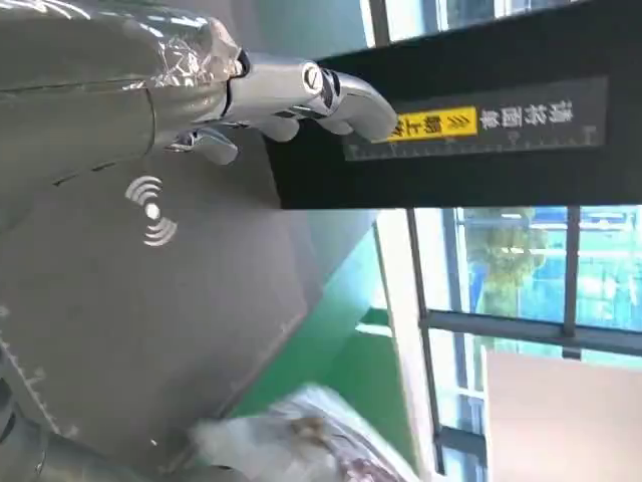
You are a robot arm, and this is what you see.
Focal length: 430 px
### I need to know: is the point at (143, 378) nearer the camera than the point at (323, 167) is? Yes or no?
Yes

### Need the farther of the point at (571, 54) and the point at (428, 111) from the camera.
point at (428, 111)

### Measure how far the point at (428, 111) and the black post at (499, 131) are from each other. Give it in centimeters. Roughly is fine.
6

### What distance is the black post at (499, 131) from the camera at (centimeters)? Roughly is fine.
34

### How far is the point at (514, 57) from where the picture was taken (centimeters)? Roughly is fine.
31

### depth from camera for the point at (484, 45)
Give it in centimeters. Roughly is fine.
32

